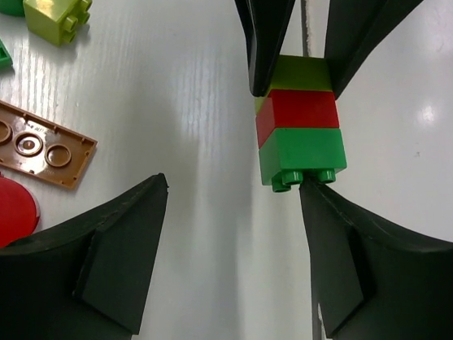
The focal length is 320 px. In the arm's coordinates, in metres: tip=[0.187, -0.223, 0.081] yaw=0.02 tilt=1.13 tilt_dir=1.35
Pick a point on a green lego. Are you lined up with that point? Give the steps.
Green lego: at (58, 4)
Going straight down, the gripper lands at: (182, 193)
Error right in the image ~ -0.084 m
Error up in the image ~ 0.101 m
Image right, in the arm's axes = (cos(yaw), sin(yaw)) = (cos(0.02), sin(0.02)) = (1.000, 0.020)
Image up, in the arm's axes = (-sin(yaw), cos(yaw)) = (-0.020, 1.000)
Move = error right * image right + error up * image up = -0.084 * (1.000, 0.020) + 0.101 * (-0.020, 1.000) = (-0.086, 0.099) m
Goal = tip + move = (0.187, -0.223) + (-0.086, 0.099) = (0.101, -0.124) m
Distance to move = sqrt((-0.086)**2 + 0.099**2) = 0.131 m
Lined up (within 0.02 m)? 0.131 >= 0.02, so no
